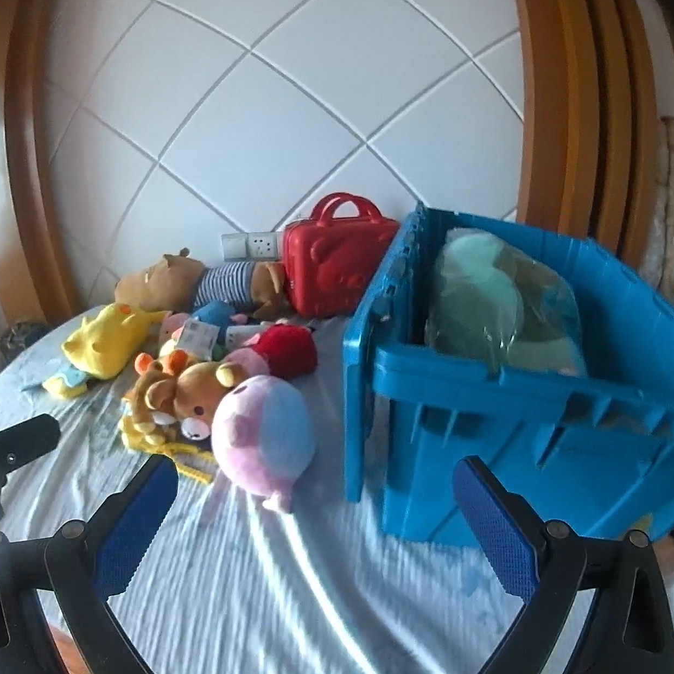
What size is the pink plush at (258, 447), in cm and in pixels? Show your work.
True size ≈ 14.3 cm
Opposite edges: (242, 488), (285, 381)
Size in pixels = sqrt((285 - 242)^2 + (488 - 381)^2) = 115 px
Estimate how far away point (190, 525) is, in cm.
38.6
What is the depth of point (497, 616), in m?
0.261
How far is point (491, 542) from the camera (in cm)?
7.8
